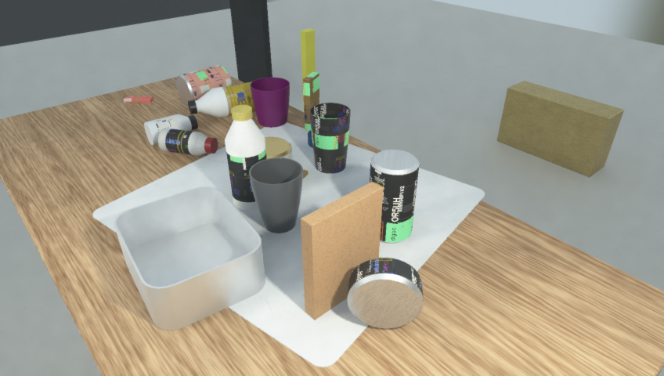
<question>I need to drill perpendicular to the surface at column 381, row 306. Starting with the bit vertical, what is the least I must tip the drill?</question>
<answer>around 90 degrees</answer>
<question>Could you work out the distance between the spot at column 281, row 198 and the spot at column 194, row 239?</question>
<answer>around 14.7 centimeters</answer>
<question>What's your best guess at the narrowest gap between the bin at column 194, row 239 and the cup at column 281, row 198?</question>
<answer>around 3.7 centimeters</answer>
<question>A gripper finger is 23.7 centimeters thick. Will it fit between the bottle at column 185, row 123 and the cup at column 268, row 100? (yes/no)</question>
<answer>no</answer>
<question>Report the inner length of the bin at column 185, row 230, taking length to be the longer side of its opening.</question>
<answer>around 17.3 centimeters</answer>
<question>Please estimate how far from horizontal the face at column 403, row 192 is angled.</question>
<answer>around 90 degrees</answer>
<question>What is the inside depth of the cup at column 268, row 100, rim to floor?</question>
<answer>around 8.2 centimeters</answer>
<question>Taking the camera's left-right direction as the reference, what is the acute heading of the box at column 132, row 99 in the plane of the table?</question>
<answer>around 4 degrees</answer>
